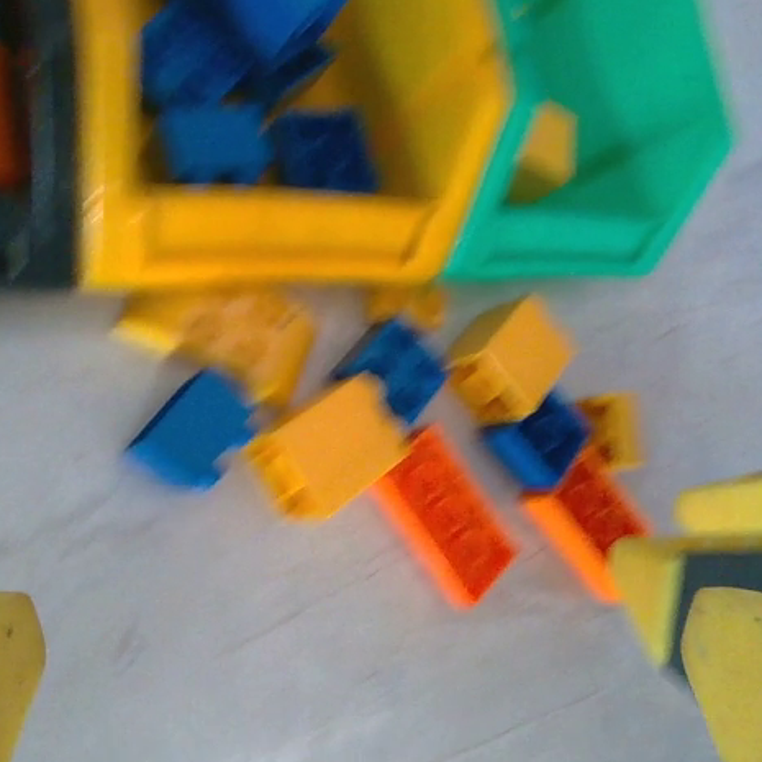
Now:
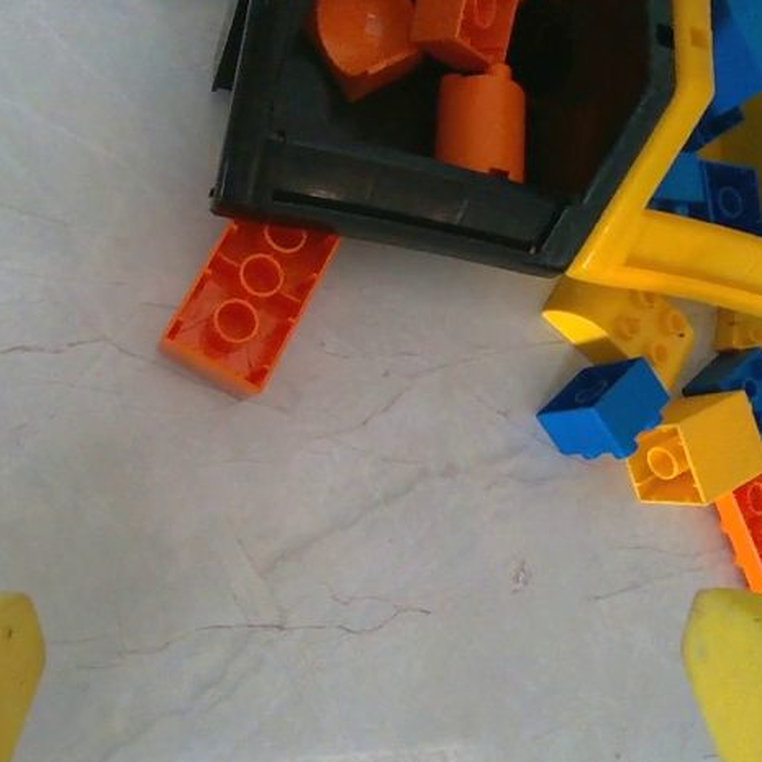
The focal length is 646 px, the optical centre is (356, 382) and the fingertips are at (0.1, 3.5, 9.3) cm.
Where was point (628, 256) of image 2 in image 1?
[150, 249]
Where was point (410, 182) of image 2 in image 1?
out of view
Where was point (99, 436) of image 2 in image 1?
out of view
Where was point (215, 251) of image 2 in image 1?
out of view
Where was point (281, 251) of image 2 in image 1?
out of view
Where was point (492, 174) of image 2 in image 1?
out of view
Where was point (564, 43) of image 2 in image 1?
out of view
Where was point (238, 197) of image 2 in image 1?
out of view
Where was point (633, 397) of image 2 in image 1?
[197, 416]
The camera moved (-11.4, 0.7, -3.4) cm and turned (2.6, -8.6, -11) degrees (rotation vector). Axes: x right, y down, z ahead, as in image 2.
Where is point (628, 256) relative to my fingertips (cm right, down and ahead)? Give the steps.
Match in image 1: (150, 249)
Lens distortion: small
Corrected for the turn = (150, 249) rotated by (-2.6, 8.6, 11) degrees = (278, 257)
Disparity in x = 278 − 628 = -350 px
Pixels from centre = 278 − 356 = -78 px
Depth = (focal length × move right − pixels from centre × move ahead) ÷ disparity = (646 × (-11.4) − (-78) × (-3.4)) ÷ (-350) = (-7364.4 − 265.2) ÷ (-350) = -7629.6 ÷ (-350) = 21.8 cm
Right of the camera = (x − centre x) × depth ÷ focal length = (628 − 356) × 21.8 ÷ 646 = 9.2 cm
Down from the camera = (y − centre y) × depth ÷ focal length = (256 − 382) × 21.8 ÷ 646 = -4.3 cm
Offset = (right, down, depth) − fingertips = (9.2, -4.3, 21.8) − (0.1, 3.5, 9.3) = (9.1, -7.8, 12.5) cm
Would the fingertips close on that exact spot? no
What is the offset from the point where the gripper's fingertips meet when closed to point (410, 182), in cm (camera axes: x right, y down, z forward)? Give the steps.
Match in image 1: out of view, so can't triangulate
Depth ≈ 18.9 cm
Right of the camera = (x − centre x) × depth ÷ focal length = (410 − 356) × 18.9 ÷ 646 = 1.6 cm
Down from the camera = (y − centre y) × depth ÷ focal length = (182 − 382) × 18.9 ÷ 646 = -5.9 cm
Offset = (right, down, depth) − fingertips = (1.6, -5.9, 18.9) − (0.1, 3.5, 9.3) = (1.5, -9.4, 9.6) cm
Would the fingertips close on that exact spot? no
